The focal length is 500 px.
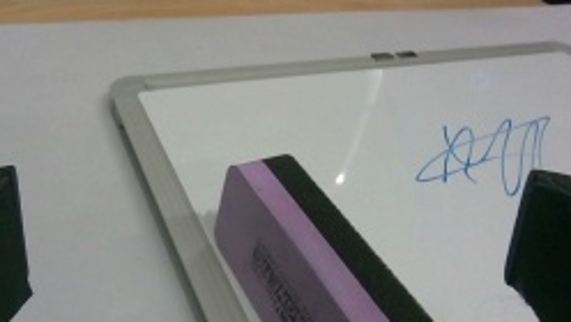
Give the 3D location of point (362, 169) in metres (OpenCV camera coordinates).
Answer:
(0.045, 0.005, 0.309)

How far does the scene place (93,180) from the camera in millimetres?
260

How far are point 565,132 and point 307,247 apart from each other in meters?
0.296

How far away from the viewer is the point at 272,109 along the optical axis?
338 millimetres

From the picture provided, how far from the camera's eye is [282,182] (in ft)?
0.670

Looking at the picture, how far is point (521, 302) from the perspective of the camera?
10.04 inches

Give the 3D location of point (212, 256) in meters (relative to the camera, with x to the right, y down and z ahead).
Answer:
(-0.034, 0.044, 0.228)

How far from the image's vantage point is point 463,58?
18.16 inches

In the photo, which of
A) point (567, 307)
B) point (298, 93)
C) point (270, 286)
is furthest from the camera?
point (298, 93)

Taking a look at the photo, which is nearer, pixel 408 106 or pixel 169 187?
pixel 169 187

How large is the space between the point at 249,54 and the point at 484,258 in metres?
0.233

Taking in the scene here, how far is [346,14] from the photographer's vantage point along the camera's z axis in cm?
51.2

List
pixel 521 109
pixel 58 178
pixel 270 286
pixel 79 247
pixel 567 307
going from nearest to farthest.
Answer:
pixel 567 307 < pixel 270 286 < pixel 79 247 < pixel 58 178 < pixel 521 109

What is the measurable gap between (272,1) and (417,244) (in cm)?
37.4

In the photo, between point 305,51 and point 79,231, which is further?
point 305,51

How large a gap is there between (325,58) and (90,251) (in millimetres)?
266

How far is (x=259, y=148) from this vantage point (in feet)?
0.995

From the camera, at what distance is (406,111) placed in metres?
0.372

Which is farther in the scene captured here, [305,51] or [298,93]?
[305,51]

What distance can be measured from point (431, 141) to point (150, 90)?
0.624ft

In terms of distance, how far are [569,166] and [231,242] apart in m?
0.255

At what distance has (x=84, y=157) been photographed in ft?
0.894

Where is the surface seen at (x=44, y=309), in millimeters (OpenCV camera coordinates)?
(-101, 62, 197)
